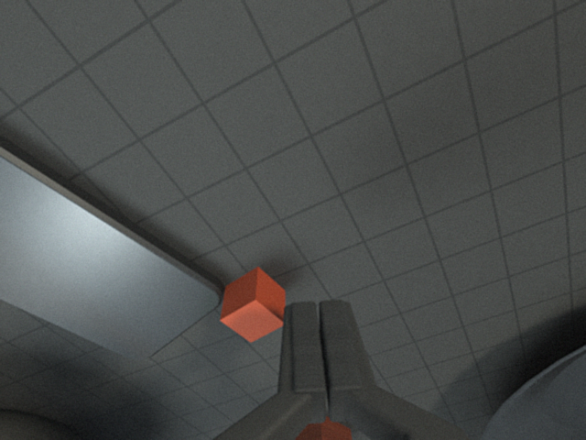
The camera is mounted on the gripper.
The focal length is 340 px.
How far does the block @ (254, 305) lie from the point of view of this shot, in millimeters?
Around 141 mm
Looking at this photo, what's the depth of the phone @ (92, 264), in millimeters?
Around 140 mm
Estimate depth: pixel (30, 45). Give it in millimeters.
Around 102 mm
Estimate how far from the lens pixel (65, 6) is. Give it in millimeters.
Around 97 mm
Which has the lower depth value, pixel (529, 149) or pixel (495, 323)?
Pixel (529, 149)
What's the camera's distance to pixel (271, 266), in millimeters?
Around 155 mm
Which of pixel (461, 47) and pixel (412, 302) is at the front, depth-wise?
Pixel (461, 47)
